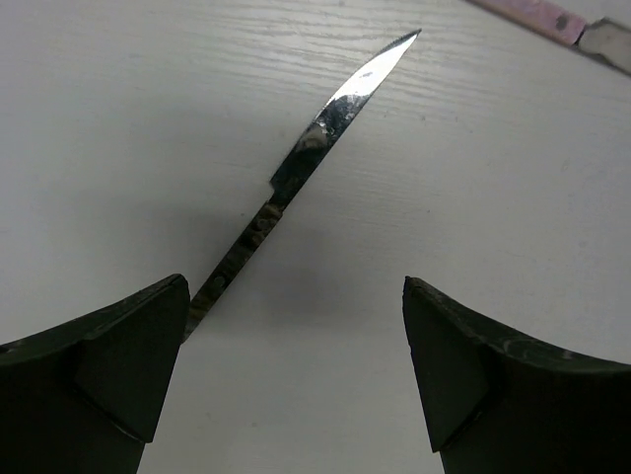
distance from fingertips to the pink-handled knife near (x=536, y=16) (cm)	18.0
